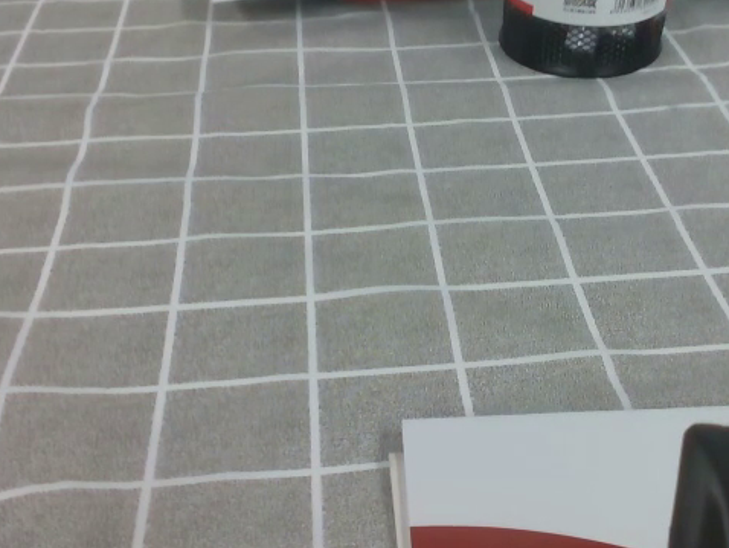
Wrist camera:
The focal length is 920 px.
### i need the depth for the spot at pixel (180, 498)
I'd say 0.270 m.

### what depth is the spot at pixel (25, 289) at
I'd say 0.347 m.

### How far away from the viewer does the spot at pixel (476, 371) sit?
0.303 m from the camera.

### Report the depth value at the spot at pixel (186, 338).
0.323 m from the camera.

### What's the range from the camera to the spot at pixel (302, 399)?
About 0.298 m from the camera.

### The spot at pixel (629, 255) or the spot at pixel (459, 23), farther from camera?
The spot at pixel (459, 23), I'd say.

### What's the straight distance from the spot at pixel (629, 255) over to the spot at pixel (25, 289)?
Estimated: 0.225 m.

